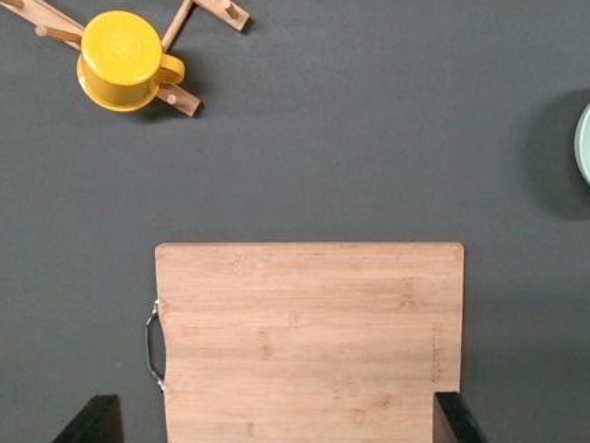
Input: need distance the wooden cutting board at pixel (309,343) to the spot at (586,362)
Use inches. Digits only.
Output: 12.0
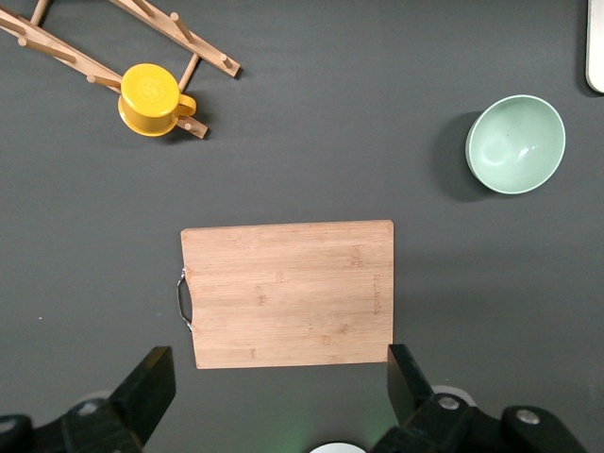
Input: need distance the wooden cutting board at pixel (289,293) to the spot at (299,226)
Use inches. Digits only.
Output: 4.3
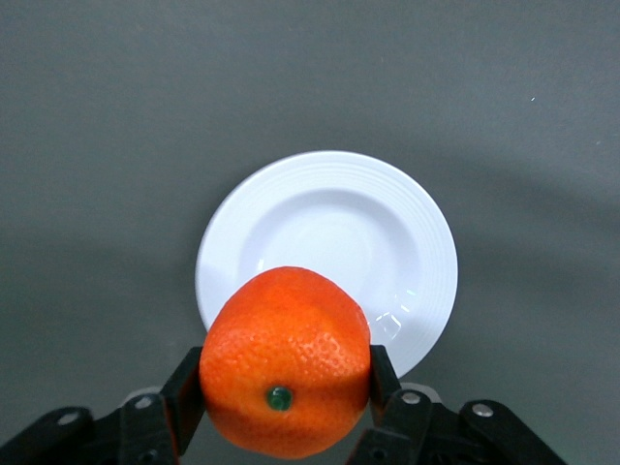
Input: need distance the spot at (422,194) to the plate at pixel (387,243)
Use inches. Digits only.
Output: 2.1
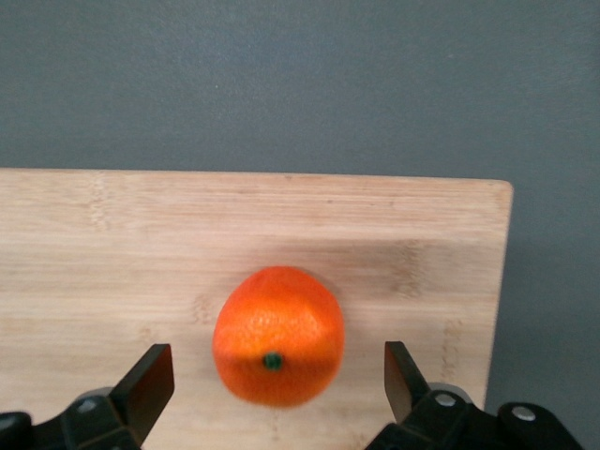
Input: need distance the orange at pixel (278,328) to the spot at (97,401)
Use inches. Digits only.
Output: 3.2
